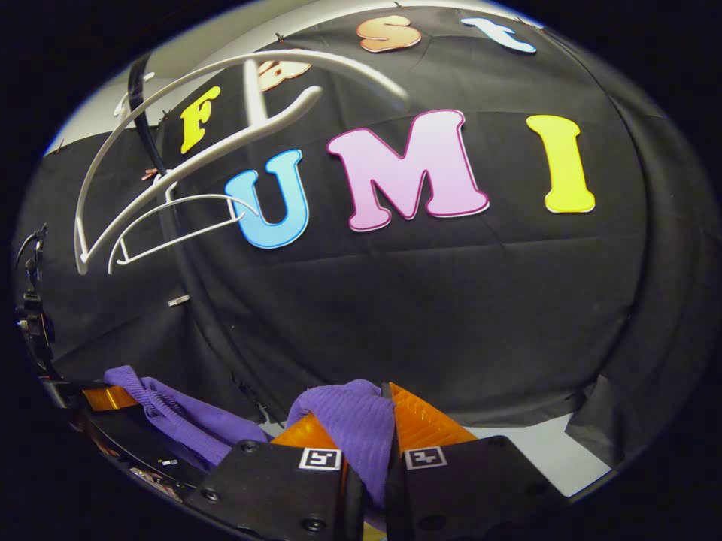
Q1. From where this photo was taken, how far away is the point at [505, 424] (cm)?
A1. 69.1

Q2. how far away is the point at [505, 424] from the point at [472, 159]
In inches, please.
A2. 44.5

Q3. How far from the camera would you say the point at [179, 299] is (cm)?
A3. 86.5

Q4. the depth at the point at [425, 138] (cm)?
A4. 44.0

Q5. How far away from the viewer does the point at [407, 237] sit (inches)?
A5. 21.5

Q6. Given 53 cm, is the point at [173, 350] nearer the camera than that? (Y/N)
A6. N

